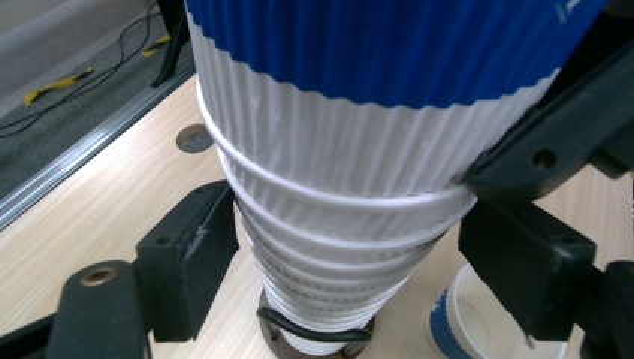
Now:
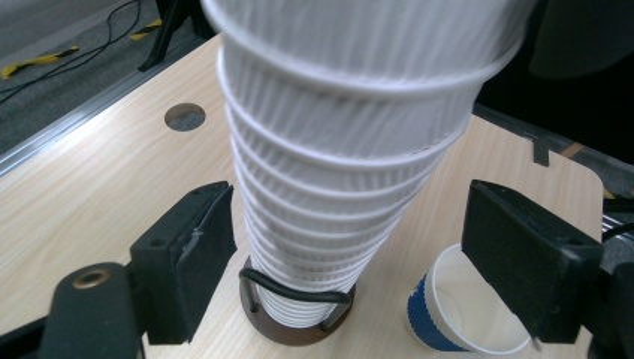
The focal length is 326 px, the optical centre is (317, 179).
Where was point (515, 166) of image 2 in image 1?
hidden
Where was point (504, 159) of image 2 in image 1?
hidden
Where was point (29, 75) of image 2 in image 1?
[49, 100]
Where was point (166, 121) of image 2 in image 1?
[178, 144]
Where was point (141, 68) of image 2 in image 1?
[153, 84]
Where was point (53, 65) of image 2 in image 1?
[71, 88]
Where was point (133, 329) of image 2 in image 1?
on the gripper
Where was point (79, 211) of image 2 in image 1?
[100, 241]
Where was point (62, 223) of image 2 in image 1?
[84, 254]
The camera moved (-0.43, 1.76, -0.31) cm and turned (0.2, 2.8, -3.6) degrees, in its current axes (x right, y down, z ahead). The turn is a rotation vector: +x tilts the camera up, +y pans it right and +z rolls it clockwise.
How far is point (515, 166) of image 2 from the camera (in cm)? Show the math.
Match in image 1: hidden, so can't triangulate
Depth by eye ≈ 43.7 cm
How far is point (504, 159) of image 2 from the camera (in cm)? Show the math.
Match in image 1: hidden, so can't triangulate
Depth by eye ≈ 44.2 cm
